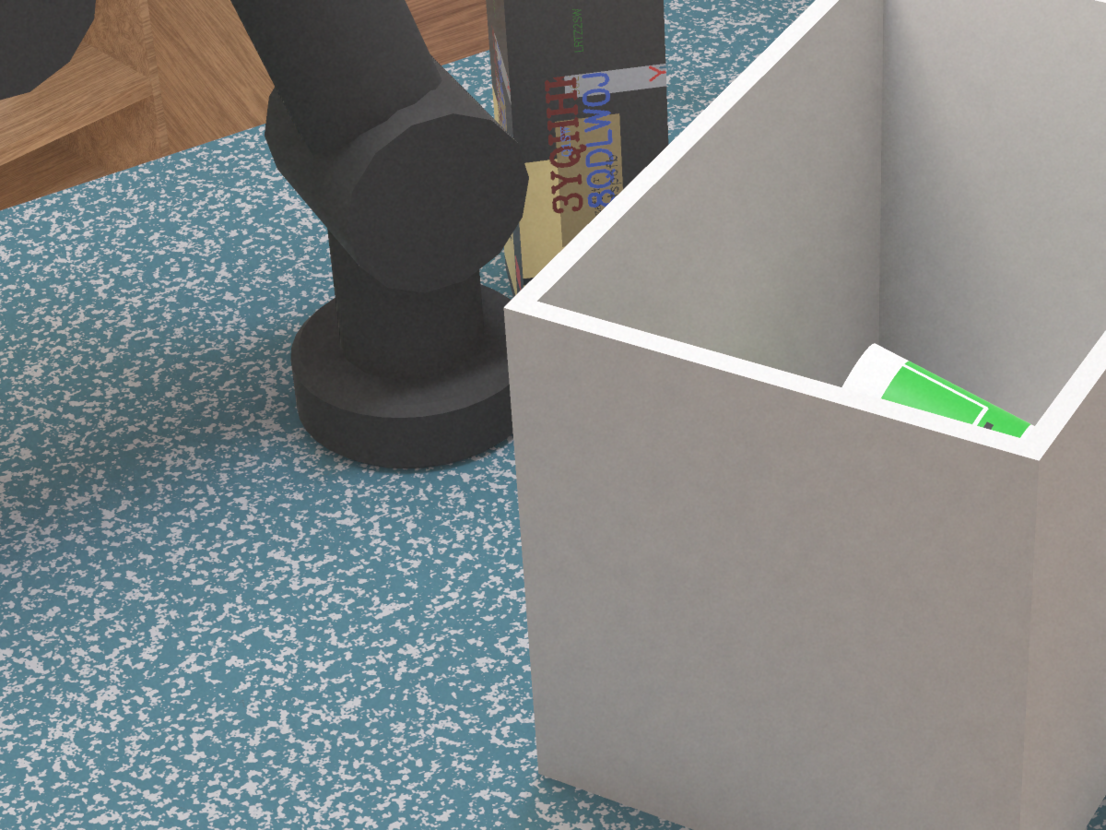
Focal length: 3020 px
Q1. Determine whether point (253, 76) is positioned farther from the camera than point (470, 231).
A1. Yes.

Q2. From where this photo was taken, how far away is point (116, 813)? Answer in feet. Answer in a sentence.
A2. The depth at point (116, 813) is 3.9 feet.

Q3. In this picture, how far from the camera is point (496, 242)? Answer in feet. Answer in a sentence.
A3. Looking through the camera, point (496, 242) is about 4.3 feet away.

Q4. Is point (676, 78) located more distant from the camera compared to point (766, 659)?
A4. Yes.

